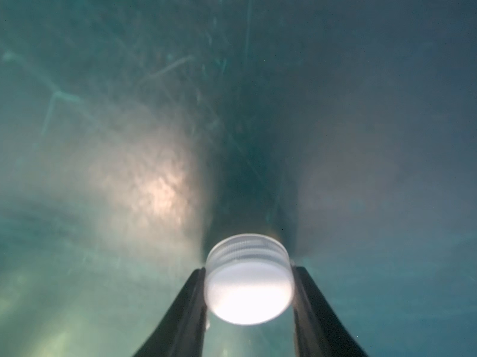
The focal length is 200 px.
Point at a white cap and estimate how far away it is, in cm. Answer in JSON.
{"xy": [248, 285], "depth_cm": 7.7}
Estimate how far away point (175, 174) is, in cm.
7.7
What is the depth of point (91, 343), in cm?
12.4
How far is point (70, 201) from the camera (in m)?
0.080
